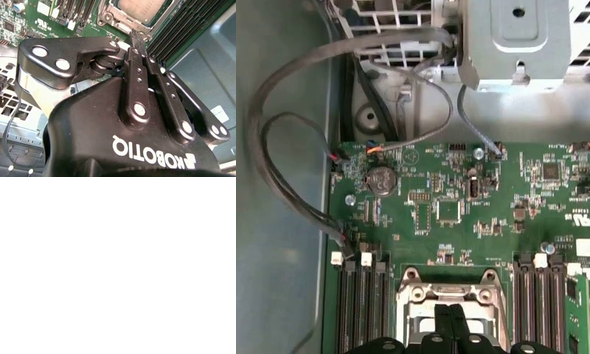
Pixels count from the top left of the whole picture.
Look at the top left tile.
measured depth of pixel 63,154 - 47 millimeters.
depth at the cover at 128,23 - 175 millimeters.
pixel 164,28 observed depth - 184 millimeters.
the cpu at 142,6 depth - 161 millimeters.
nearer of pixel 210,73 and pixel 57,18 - Pixel 210,73.
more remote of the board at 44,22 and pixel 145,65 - The board at 44,22.
